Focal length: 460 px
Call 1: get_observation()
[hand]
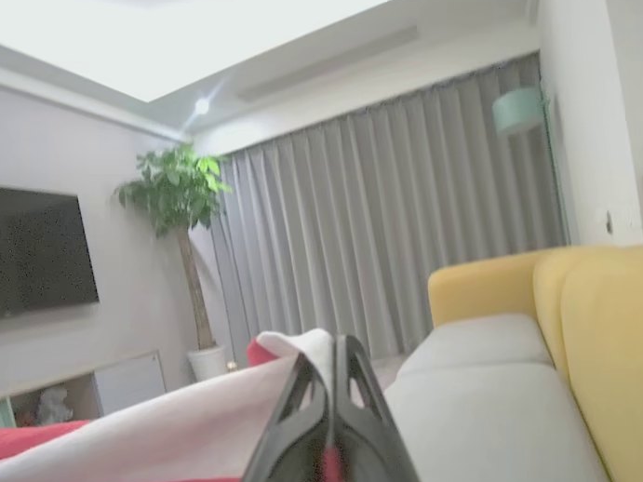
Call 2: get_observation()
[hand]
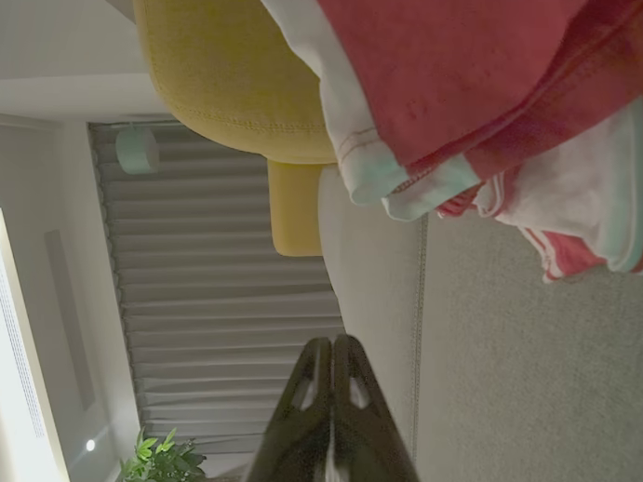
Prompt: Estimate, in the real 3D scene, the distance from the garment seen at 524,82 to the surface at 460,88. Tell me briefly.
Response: Roughly 0.02 m in a straight line.

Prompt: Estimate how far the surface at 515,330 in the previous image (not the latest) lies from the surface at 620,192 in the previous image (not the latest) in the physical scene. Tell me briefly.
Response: Looks like 0.71 m.

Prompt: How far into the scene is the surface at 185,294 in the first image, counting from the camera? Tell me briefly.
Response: 3.87 m or so.

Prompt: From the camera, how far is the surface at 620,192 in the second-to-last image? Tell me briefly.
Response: Somewhere near 1.77 m.

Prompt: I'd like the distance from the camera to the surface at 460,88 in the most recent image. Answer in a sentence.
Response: Its depth is about 0.14 m.

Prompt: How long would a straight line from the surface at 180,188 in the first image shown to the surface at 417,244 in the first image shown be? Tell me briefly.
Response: About 1.91 m apart.

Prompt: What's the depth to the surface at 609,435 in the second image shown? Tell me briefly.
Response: Roughly 0.16 m from the viewpoint.

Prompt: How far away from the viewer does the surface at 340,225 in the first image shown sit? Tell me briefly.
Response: 4.04 m, roughly.

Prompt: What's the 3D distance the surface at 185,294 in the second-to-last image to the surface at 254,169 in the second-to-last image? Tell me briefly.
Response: Best guess: 1.30 m.

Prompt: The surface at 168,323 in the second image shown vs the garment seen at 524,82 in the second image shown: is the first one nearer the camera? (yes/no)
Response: no

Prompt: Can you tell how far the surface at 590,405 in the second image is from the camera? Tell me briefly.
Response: Approximately 0.17 m.

